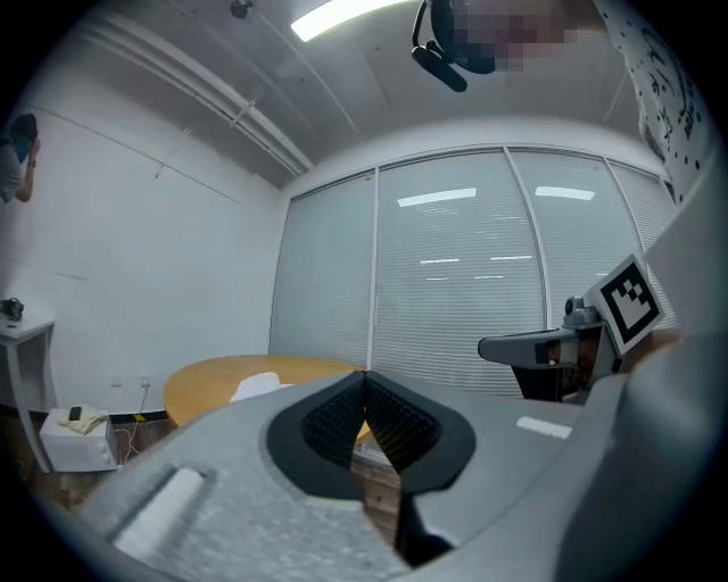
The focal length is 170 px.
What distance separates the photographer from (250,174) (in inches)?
65.92

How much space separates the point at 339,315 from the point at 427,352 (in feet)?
2.271

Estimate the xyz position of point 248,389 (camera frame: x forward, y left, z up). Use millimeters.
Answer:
(525, 434, -379)

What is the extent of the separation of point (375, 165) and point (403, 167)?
0.278 m

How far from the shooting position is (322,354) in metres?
1.316

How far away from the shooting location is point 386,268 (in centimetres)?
121.6

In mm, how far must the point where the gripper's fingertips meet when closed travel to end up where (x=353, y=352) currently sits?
1172

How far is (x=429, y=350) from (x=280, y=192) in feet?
8.461

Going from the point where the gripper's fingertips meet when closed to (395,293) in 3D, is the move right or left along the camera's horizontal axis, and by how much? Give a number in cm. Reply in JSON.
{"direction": "right", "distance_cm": 20.8}

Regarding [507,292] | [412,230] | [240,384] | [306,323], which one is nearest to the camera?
[240,384]

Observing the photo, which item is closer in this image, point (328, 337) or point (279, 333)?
point (328, 337)

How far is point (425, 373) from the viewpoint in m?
0.956

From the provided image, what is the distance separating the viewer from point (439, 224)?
1.106 meters

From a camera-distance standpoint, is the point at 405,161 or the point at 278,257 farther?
the point at 278,257

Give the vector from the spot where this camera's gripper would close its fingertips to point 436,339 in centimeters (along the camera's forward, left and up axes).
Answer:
(86.8, -43.5, -25.1)

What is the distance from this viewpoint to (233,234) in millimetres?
1520

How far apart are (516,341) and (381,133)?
2285mm

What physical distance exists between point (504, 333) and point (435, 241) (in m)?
0.726

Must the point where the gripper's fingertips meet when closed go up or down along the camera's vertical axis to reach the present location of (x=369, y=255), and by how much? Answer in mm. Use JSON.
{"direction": "up", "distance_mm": 319}

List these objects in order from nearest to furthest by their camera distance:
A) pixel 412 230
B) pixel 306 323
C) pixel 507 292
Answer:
1. pixel 507 292
2. pixel 412 230
3. pixel 306 323

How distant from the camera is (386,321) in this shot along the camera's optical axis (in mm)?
1141

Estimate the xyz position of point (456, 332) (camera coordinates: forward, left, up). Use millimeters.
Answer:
(935, -556, -257)

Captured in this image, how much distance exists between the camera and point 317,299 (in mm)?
1439

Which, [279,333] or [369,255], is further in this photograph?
[279,333]

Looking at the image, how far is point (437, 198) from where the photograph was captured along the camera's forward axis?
45.09 inches

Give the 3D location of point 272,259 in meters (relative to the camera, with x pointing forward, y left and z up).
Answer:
(1.811, 1.035, 0.340)

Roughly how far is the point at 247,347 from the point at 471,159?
8.876ft
